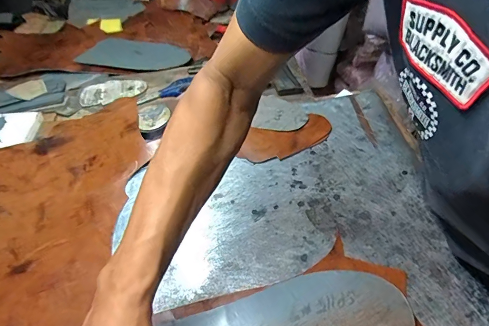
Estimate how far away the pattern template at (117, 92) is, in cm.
81.1
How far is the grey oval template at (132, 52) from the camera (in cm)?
93.3
